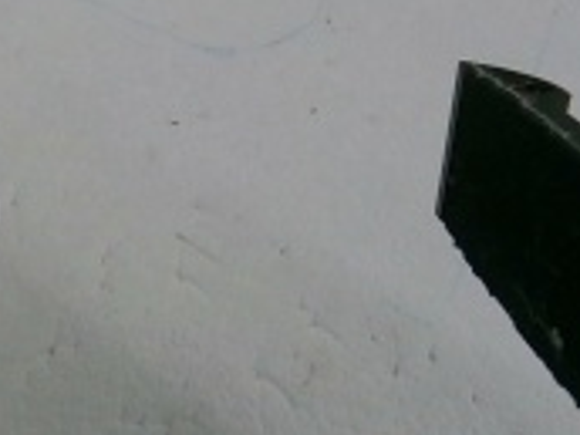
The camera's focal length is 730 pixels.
The camera is separated from the point at (389, 21) by 9.9 inches.
Measured from the camera, the point at (220, 170) is 7.8 inches away.
Between the point at (406, 72) and the point at (456, 227), the nearer to the camera turns out to be the point at (456, 227).
